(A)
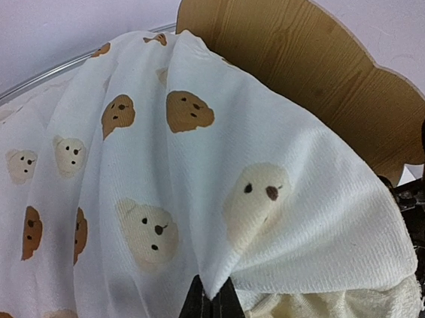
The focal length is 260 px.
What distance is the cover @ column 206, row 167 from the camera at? About 11.7 cm
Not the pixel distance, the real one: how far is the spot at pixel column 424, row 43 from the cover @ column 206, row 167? About 55.2 cm
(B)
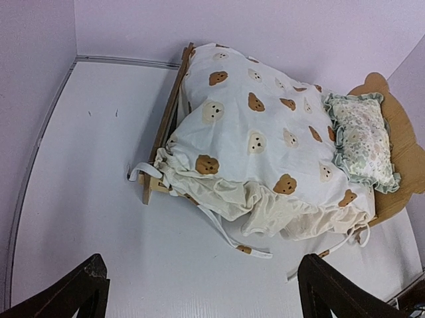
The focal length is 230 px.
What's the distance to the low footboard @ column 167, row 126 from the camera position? About 35.1 cm
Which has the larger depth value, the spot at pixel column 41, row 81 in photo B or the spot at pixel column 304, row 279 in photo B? The spot at pixel column 41, row 81 in photo B
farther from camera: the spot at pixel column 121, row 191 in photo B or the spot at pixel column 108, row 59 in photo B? The spot at pixel column 108, row 59 in photo B
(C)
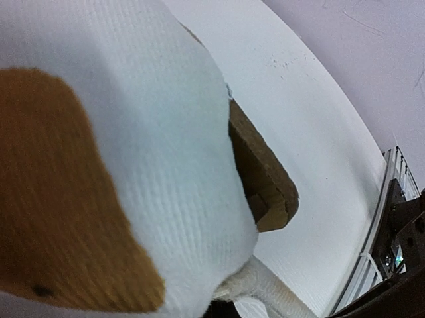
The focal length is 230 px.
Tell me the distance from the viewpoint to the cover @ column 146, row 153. About 4.4 cm
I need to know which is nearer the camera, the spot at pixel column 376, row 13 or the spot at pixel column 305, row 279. The spot at pixel column 305, row 279
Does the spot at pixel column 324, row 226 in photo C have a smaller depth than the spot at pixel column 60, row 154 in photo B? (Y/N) Y
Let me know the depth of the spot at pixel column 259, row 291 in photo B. About 34.5 cm
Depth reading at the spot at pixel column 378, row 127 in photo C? About 39.6 cm
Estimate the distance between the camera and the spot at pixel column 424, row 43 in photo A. About 36.0 cm
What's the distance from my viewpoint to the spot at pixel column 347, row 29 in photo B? About 55.4 cm
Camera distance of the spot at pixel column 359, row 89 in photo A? About 20.3 cm
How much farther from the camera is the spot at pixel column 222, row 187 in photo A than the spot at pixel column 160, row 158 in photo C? 5.8 cm
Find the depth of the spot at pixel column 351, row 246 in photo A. About 8.0 cm
